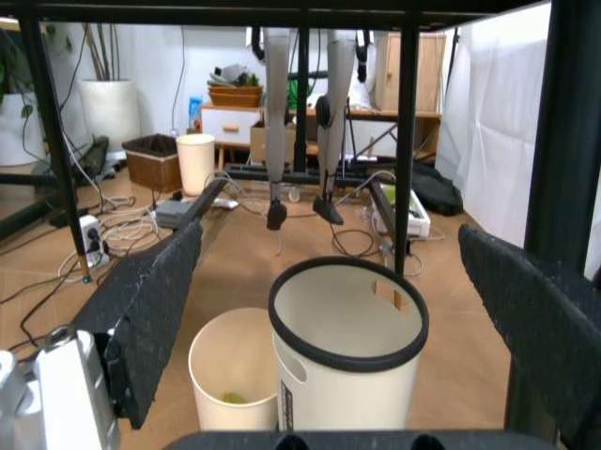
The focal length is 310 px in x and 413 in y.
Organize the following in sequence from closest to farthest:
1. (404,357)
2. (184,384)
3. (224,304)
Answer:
(404,357)
(184,384)
(224,304)

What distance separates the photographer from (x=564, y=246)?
265mm

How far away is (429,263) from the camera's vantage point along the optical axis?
4.570ft

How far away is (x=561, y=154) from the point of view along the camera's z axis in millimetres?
244

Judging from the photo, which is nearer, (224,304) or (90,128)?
(224,304)

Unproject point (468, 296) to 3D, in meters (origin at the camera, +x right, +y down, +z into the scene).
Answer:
(0.676, 0.208, 1.202)

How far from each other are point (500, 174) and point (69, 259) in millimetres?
1961

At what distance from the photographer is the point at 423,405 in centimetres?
81.6

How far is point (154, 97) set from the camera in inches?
101.80

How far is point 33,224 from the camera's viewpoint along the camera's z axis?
1.580m

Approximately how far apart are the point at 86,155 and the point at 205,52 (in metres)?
1.054

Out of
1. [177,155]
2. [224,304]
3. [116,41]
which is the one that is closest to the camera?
[224,304]

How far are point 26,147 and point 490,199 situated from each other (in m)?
3.185

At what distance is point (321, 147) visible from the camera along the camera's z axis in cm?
122.6

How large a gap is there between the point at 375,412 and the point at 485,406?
0.659 m

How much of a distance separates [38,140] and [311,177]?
226.5 centimetres

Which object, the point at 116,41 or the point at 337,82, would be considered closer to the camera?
the point at 337,82

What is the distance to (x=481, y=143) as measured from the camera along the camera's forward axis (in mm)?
1533

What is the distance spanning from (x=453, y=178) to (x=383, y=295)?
1.702 m

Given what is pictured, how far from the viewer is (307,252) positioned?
1.467 m

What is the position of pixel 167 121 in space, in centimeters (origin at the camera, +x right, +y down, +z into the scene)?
(-114.5, -69.5, 262.8)

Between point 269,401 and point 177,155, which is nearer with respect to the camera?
point 269,401

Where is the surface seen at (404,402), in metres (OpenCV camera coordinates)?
(0.136, 0.170, 0.388)
